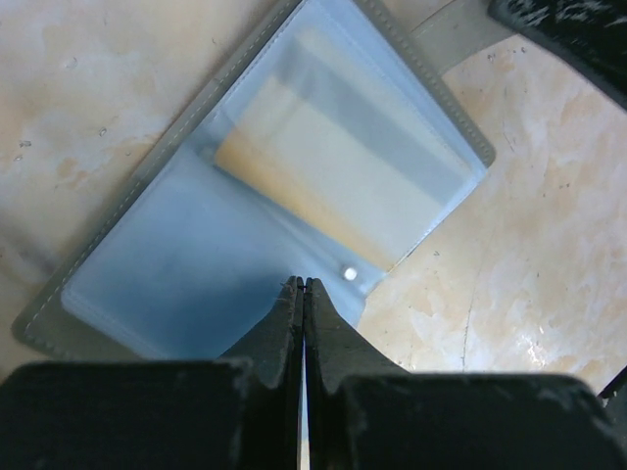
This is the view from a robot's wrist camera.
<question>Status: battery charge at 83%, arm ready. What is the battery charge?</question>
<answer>83%</answer>
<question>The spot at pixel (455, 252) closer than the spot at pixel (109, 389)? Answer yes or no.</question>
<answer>no</answer>
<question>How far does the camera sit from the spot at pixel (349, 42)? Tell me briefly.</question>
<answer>14.3 cm or so.</answer>
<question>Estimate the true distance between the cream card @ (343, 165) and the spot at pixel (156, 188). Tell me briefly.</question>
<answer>6.4 cm</answer>
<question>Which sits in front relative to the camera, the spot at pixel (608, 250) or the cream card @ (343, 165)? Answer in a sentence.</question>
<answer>The closer one is the cream card @ (343, 165).</answer>
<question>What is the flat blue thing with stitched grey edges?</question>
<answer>An open wallet or card holder</answer>
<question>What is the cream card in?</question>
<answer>The cream card is in a clear pocket of the open holder.</answer>
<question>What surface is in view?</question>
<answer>A pale, mottled stone-like surface</answer>
